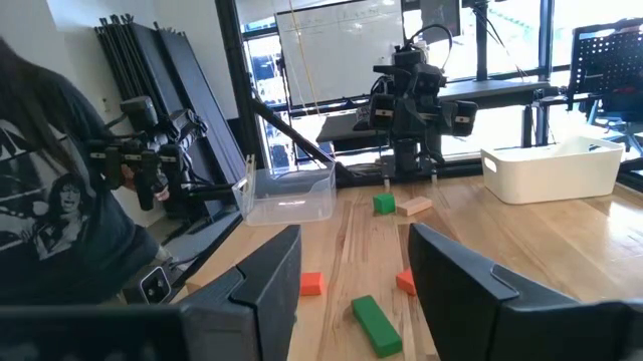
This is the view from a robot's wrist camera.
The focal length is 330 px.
Side of the green block at (385, 339) with respect to the end effector: left or right?
right
Relative to my gripper, is the red block at (311, 279) on the left or the right?
left
Based on the wrist camera, what up or down move of the end effector aligns it with the green block at (385, 339)?
19.6 centimeters down
In the end effector frame, what up/down move lines me up with the red block at (311, 279)?
21.1 centimeters down
What forward distance along the approach axis separates the fingertips from the green block at (385, 339)?
around 14.3 centimeters
